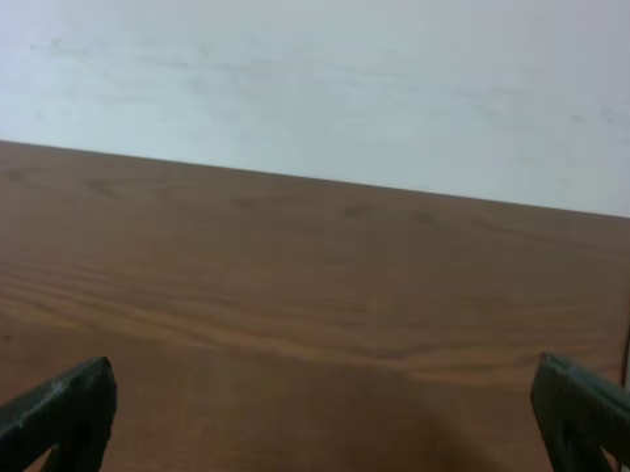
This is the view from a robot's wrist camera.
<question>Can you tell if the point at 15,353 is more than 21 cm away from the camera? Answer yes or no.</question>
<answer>Yes</answer>
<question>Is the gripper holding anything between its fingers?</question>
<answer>No, there is nothing between the gripper's fingers.</answer>
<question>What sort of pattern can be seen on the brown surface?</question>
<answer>It has a wood-grain pattern of streaks running roughly sideways.</answer>
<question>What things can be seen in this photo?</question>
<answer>A brown wooden surface, a pale whitish area behind it, two dark gripper fingers, and a sliver of something at the right edge.</answer>
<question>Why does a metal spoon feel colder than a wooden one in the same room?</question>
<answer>Metal conducts heat away from your hand faster than wood does.</answer>
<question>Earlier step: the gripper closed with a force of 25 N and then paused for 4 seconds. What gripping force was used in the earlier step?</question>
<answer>25 N</answer>
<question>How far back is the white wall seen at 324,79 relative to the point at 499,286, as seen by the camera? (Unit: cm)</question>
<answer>Roughly 12.0 cm</answer>
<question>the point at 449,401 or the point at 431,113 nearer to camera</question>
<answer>The point at 449,401</answer>
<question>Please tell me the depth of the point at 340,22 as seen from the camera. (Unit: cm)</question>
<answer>Roughly 51.5 cm</answer>
